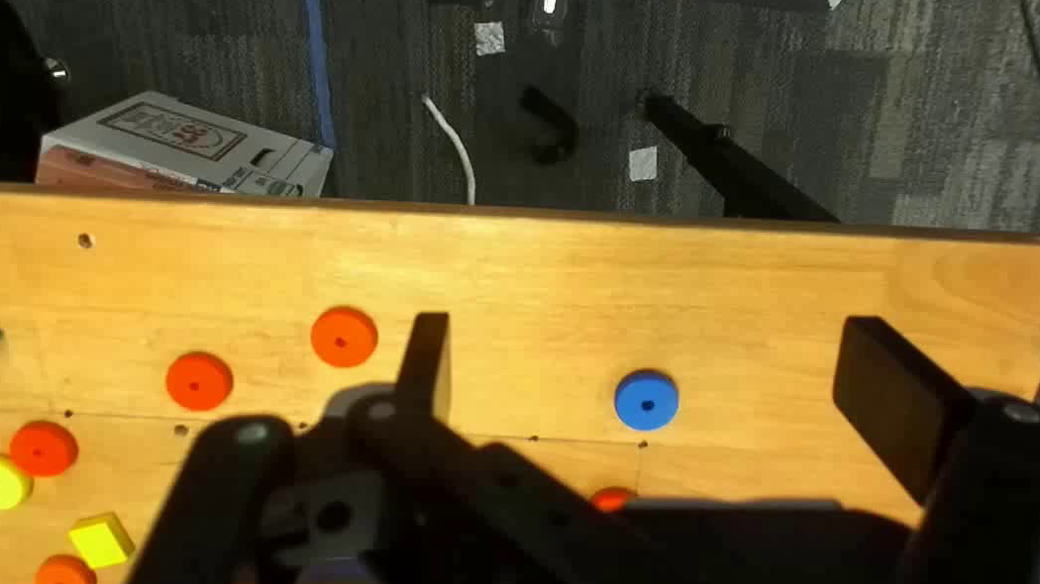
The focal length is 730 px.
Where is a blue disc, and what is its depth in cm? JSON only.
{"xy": [646, 400], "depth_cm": 43.0}
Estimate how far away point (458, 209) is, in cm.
40.7
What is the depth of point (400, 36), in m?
1.21
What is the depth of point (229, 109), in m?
1.25
